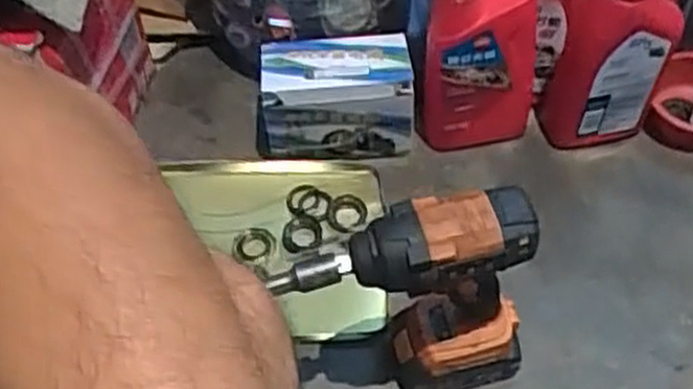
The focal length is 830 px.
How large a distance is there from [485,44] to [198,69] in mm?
376

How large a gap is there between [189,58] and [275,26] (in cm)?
16.2

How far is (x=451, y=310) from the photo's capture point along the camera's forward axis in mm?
725

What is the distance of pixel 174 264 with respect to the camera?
0.842 ft

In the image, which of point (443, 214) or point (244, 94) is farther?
point (244, 94)

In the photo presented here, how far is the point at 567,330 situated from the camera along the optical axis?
796mm

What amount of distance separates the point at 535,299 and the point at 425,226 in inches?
10.40

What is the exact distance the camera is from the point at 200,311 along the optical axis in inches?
10.08

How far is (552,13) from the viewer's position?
2.791 ft

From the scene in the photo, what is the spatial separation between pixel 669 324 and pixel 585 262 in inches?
3.94

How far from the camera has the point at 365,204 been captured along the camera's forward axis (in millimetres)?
893

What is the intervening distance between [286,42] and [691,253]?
490 mm

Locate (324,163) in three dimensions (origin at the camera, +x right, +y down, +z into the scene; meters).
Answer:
(-0.025, -0.035, 0.942)

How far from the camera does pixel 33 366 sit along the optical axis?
250 mm

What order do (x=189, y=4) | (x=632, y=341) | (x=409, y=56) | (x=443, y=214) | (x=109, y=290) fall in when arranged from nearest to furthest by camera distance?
(x=109, y=290) < (x=443, y=214) < (x=632, y=341) < (x=409, y=56) < (x=189, y=4)

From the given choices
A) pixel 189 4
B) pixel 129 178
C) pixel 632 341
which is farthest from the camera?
pixel 189 4

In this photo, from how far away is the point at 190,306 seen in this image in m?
0.253

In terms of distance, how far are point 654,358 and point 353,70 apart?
41.9 centimetres

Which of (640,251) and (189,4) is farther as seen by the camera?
(189,4)

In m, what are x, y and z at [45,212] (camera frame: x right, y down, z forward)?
(-0.091, 0.006, 0.252)

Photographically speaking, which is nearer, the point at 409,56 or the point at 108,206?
the point at 108,206

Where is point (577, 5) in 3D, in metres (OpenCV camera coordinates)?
(0.242, -0.198, 0.865)

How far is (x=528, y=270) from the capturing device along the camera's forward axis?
81.7 centimetres
